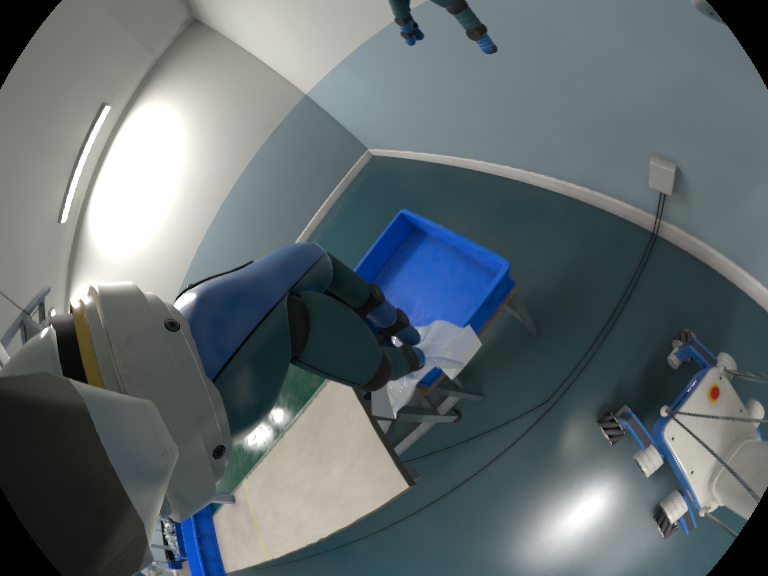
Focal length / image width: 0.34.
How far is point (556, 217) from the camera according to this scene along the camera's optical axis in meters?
1.074

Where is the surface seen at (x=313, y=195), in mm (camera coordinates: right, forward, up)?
(-814, 2805, 1068)

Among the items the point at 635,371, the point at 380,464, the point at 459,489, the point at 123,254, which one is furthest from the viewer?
the point at 123,254

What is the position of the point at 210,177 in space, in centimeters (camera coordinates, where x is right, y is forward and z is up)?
(-182.2, 214.2, 116.0)

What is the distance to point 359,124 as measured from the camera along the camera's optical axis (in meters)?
2.216

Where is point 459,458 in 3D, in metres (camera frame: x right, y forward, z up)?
(0.325, 0.923, -0.734)

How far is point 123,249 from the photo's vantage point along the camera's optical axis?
189.2cm

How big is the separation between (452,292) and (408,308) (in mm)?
166

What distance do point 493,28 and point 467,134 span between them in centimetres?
79.3

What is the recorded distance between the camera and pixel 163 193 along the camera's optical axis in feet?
6.341

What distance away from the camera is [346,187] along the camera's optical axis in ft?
9.602

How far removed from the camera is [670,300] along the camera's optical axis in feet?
1.859

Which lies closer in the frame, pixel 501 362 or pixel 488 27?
pixel 488 27

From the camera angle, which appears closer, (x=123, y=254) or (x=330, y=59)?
(x=330, y=59)

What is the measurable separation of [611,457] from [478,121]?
1.608 m

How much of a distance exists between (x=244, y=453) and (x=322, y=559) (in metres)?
1.237

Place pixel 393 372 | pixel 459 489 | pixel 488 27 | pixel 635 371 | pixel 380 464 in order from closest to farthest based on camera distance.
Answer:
pixel 393 372, pixel 380 464, pixel 488 27, pixel 635 371, pixel 459 489

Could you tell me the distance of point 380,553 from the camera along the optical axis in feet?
2.797

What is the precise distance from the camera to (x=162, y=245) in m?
2.163

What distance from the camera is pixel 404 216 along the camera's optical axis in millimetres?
962

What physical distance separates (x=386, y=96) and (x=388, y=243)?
3.943 feet

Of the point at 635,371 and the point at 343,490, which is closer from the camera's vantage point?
the point at 343,490

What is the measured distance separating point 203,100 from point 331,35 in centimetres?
171.5
